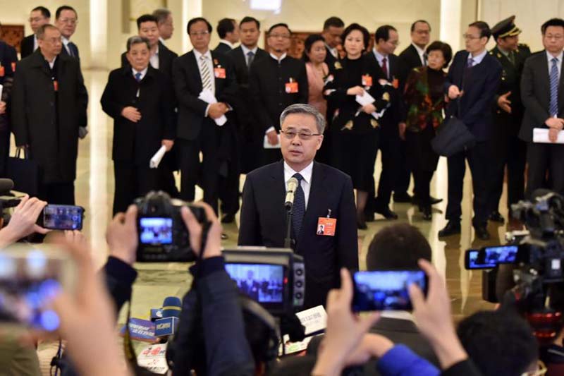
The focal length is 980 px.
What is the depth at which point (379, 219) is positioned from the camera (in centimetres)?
938

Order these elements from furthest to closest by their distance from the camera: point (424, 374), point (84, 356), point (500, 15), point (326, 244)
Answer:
point (500, 15) → point (326, 244) → point (424, 374) → point (84, 356)

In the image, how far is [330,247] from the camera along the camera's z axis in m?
4.65

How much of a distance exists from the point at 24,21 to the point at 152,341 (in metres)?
14.4

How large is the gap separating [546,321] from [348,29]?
19.3ft

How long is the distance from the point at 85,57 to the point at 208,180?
36.0 ft

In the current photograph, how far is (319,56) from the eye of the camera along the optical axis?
8.95 m

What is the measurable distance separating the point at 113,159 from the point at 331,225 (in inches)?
162

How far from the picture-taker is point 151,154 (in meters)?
8.26

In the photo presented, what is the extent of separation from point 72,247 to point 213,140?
701 centimetres

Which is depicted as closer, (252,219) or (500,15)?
(252,219)

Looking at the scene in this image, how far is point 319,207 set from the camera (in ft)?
15.2

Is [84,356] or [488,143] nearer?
[84,356]

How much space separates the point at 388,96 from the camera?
342 inches

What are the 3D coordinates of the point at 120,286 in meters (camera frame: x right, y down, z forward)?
(-0.39, 0.24, 2.37)

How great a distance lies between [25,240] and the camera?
408cm

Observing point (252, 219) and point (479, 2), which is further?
point (479, 2)

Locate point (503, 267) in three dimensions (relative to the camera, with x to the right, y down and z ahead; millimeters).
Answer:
(718, 259, 3174)

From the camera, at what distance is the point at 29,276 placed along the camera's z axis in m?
1.54

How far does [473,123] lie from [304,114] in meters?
3.96

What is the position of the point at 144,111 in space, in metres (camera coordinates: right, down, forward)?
(-1.16, -0.64, 8.22)

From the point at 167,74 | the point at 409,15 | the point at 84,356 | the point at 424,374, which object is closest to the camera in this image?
the point at 84,356

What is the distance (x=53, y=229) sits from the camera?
369 centimetres
